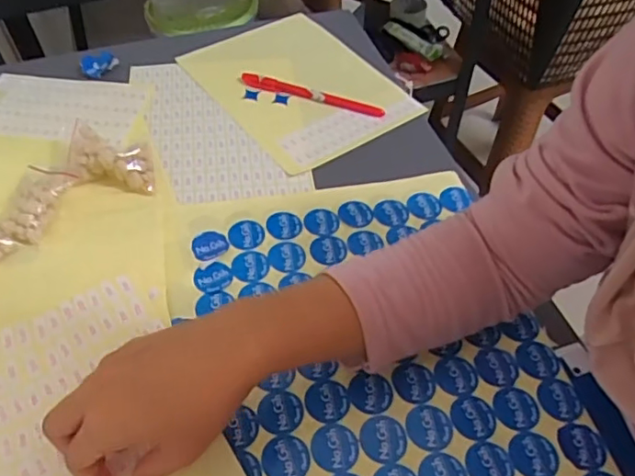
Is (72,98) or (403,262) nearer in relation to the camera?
(403,262)

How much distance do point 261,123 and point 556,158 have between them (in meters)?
0.289

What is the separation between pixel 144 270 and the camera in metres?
0.405

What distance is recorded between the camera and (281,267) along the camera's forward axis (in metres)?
0.423

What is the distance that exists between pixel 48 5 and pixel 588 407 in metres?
0.899

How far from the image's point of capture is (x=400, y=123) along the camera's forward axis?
544mm

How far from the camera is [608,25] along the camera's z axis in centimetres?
109.8

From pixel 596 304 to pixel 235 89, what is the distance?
392 mm

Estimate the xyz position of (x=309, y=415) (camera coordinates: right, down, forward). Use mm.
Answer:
(-5, 112, 351)

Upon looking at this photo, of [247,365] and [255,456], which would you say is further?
[255,456]

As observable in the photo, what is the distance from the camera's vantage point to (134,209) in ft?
1.455

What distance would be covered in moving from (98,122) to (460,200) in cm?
33.7

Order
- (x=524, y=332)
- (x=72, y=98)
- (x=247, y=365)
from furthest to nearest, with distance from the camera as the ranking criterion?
(x=72, y=98)
(x=524, y=332)
(x=247, y=365)

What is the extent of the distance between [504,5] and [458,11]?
0.298 m

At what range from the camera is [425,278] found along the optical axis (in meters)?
0.333

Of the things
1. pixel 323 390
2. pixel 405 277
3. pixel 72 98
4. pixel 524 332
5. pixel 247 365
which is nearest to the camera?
pixel 247 365

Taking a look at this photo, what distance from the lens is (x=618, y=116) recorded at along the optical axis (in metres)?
0.269

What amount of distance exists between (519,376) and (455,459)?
77 mm

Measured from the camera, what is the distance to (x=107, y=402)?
0.271 metres

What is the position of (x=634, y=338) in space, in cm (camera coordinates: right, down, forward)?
(15.9, 5.1, 28.8)

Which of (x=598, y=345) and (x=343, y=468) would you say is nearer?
(x=598, y=345)

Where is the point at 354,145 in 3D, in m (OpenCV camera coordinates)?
(0.034, -0.085, 0.514)

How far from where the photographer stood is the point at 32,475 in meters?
0.316
